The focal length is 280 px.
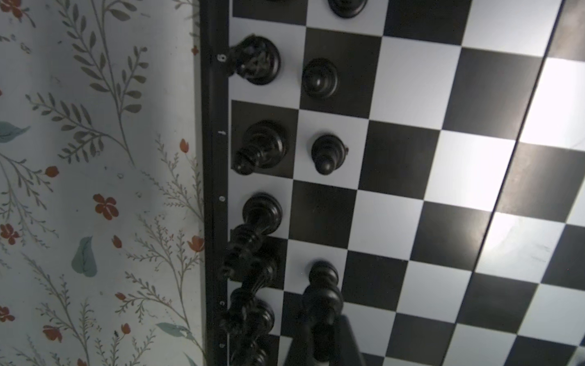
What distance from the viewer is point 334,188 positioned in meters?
0.133

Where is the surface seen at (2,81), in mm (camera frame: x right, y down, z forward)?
(-161, -53, 172)

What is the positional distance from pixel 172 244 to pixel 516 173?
194 millimetres

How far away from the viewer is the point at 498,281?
0.131m

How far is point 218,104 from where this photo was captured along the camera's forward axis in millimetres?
132

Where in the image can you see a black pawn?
(322, 298)

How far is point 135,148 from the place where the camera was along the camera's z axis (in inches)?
6.63

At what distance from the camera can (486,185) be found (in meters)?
0.117

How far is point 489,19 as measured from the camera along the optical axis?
0.098 metres

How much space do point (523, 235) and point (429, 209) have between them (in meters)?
0.046

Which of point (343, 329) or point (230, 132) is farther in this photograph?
point (230, 132)

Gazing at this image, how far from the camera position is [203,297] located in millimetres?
196

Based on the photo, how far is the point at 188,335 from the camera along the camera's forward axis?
0.211 m

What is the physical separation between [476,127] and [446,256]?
61 mm

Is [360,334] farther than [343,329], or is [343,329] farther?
[360,334]

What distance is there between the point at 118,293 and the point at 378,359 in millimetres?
180

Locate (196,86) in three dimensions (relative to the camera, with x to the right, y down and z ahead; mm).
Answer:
(-49, -47, 149)

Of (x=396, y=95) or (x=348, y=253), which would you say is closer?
(x=396, y=95)
